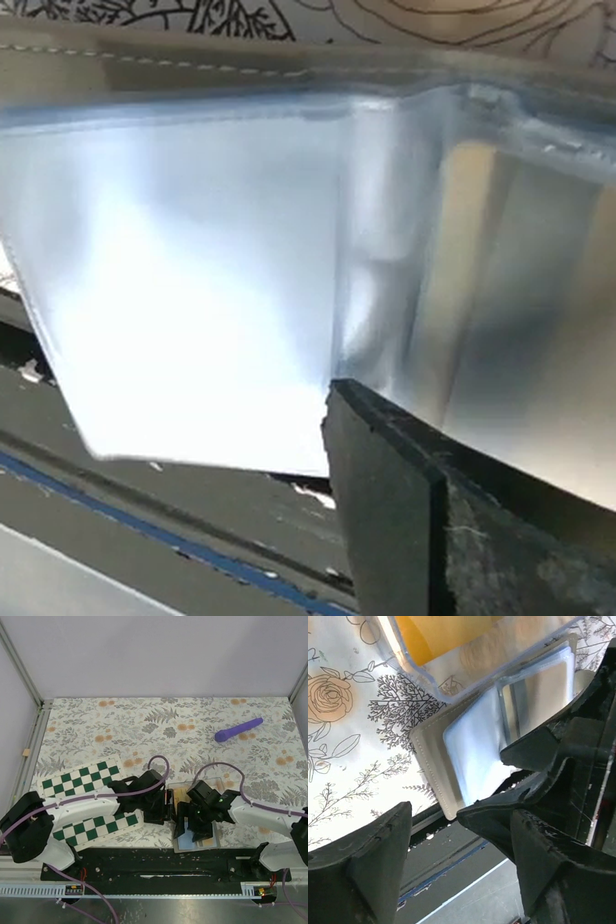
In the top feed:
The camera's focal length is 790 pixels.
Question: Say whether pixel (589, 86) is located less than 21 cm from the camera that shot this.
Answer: Yes

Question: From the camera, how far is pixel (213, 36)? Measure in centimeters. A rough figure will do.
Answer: Estimated at 12 cm.

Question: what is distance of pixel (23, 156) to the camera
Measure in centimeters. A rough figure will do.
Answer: Approximately 12 cm.

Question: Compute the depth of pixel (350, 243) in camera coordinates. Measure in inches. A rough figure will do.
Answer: Its depth is about 5 in.

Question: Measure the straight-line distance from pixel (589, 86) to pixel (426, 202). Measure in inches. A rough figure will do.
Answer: Best guess: 1 in.

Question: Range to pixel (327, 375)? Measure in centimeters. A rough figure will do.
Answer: It's 15 cm away.

